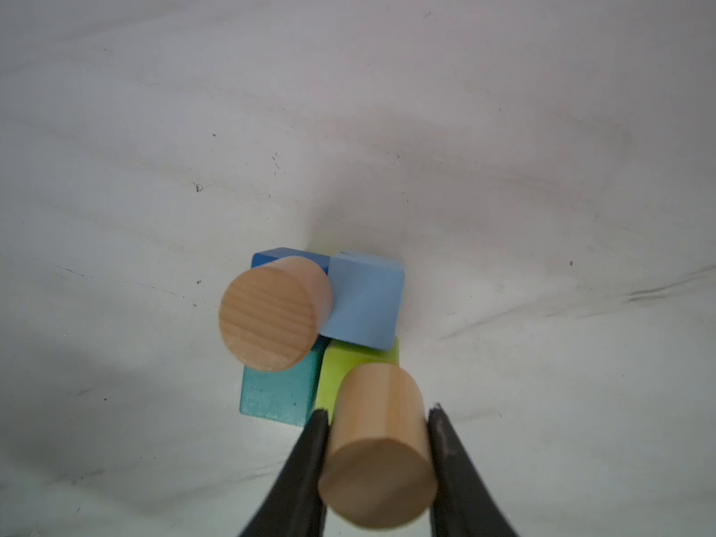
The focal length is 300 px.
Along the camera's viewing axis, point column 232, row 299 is 9.0 centimeters out.
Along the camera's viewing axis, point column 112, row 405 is 20.8 centimeters out.
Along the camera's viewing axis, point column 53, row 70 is 18.4 centimeters out.
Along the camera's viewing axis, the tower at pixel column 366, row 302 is 11.6 centimeters out.
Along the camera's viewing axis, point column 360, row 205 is 17.0 centimeters out.
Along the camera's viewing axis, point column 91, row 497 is 22.0 centimeters out.
